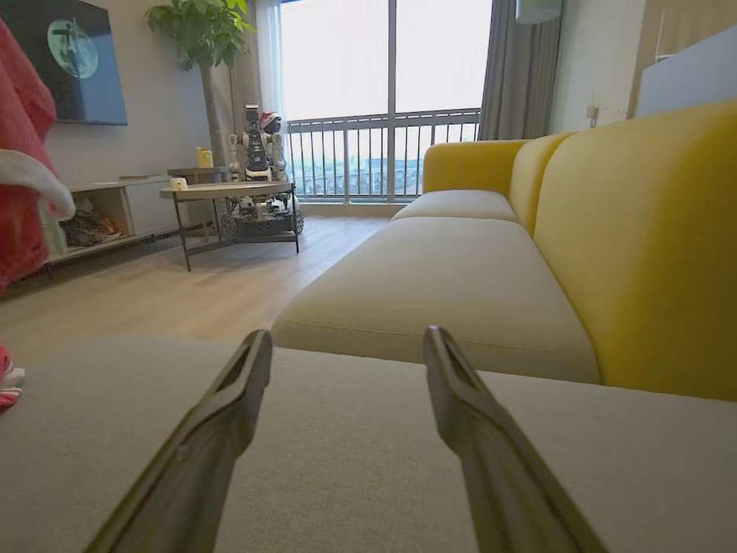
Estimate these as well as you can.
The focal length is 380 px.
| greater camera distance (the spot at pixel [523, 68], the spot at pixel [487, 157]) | The spot at pixel [523, 68] |
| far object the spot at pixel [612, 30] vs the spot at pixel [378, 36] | The spot at pixel [378, 36] |
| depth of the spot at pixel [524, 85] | 9.2 ft |
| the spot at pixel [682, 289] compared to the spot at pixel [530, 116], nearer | The spot at pixel [682, 289] |
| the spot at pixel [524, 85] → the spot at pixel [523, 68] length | 0.4 ft |
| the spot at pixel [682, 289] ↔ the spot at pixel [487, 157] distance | 6.6 ft |
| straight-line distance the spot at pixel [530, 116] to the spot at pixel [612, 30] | 4.2 ft |
